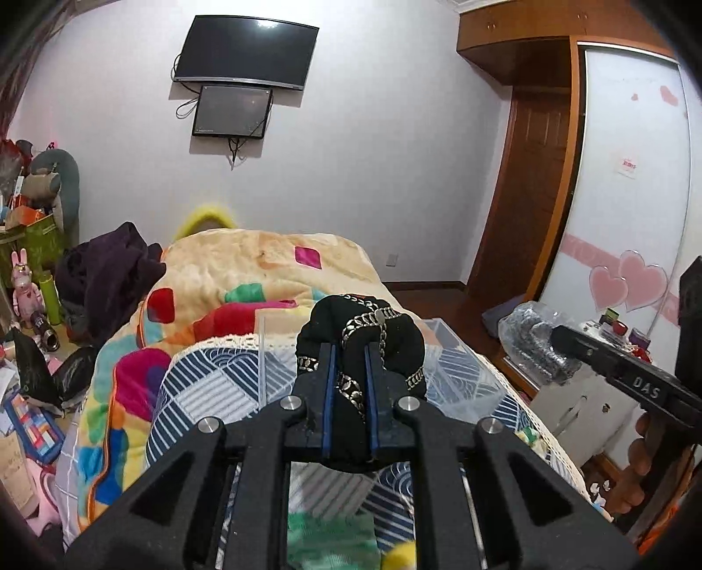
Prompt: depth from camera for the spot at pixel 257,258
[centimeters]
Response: Maybe 72.4 cm.

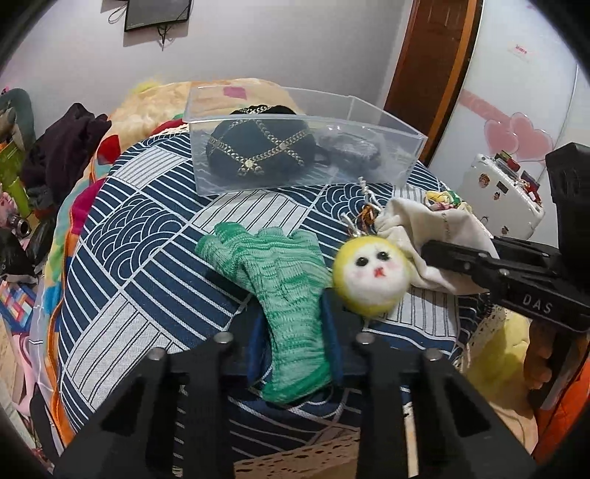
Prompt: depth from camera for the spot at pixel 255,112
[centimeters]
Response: Maybe 20.4 cm.

